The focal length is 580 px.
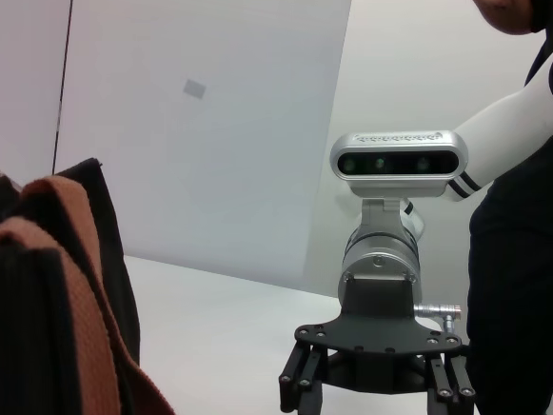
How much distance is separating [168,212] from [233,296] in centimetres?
17.4

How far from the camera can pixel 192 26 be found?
2.657ft

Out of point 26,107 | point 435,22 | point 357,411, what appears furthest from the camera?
point 435,22

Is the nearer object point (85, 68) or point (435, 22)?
point (85, 68)

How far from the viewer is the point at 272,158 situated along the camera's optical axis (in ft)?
2.766

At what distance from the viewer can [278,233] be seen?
863 millimetres

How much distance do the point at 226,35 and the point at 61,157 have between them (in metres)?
0.298

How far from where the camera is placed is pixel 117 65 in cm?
82.3

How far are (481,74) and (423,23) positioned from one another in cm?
18.9

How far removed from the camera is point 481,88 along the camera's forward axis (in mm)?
1439

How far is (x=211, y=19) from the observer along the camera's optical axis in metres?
0.808

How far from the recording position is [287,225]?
861mm

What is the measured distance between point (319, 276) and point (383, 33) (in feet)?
2.091

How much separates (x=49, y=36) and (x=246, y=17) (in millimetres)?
270

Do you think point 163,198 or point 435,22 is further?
point 435,22

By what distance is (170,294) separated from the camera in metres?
0.728

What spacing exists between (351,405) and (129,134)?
0.509 meters

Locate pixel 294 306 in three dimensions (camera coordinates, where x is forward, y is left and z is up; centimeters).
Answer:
(77.3, -2.4, -13.3)

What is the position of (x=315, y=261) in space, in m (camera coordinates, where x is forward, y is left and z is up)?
(1.542, -0.104, -0.143)

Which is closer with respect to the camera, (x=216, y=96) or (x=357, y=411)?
(x=357, y=411)

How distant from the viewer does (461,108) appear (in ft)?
4.743

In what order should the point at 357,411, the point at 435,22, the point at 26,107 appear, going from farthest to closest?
1. the point at 435,22
2. the point at 26,107
3. the point at 357,411

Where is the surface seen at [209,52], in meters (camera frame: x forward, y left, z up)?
(0.815, 0.093, 0.217)
